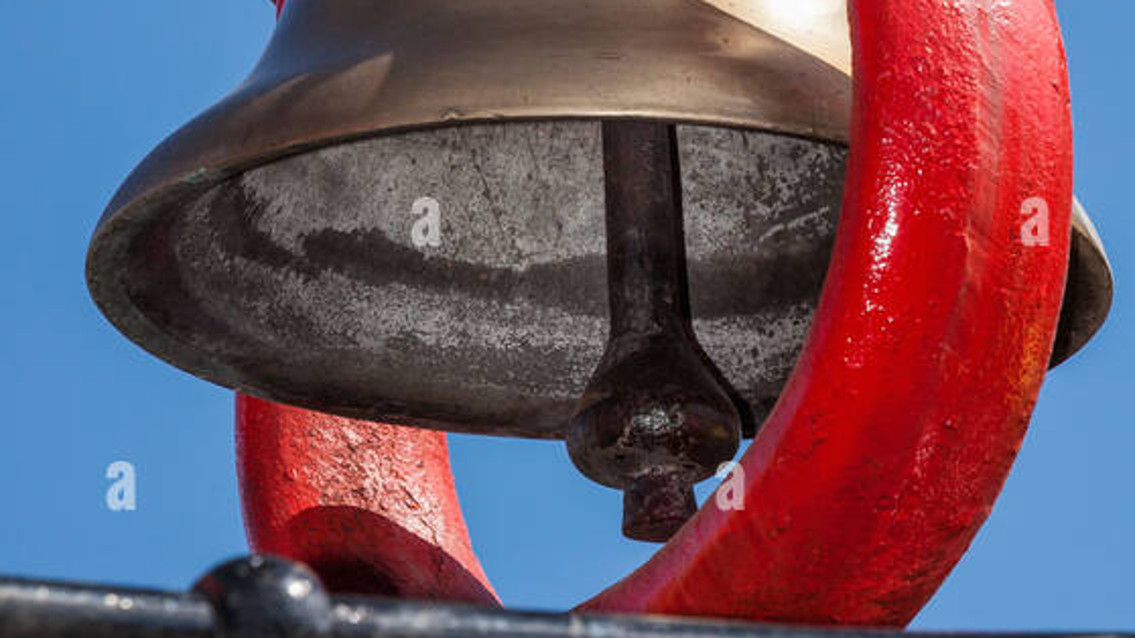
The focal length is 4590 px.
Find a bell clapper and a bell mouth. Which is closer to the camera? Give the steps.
Bell clapper: at (650, 346), depth ≈ 166.4 cm
Bell mouth: at (484, 271), depth ≈ 184.3 cm
Depths: 166.4 < 184.3
Closer: bell clapper
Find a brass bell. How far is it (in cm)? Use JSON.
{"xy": [528, 59], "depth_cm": 155.0}
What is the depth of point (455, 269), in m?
1.83
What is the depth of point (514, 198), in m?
1.85
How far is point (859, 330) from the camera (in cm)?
144.0
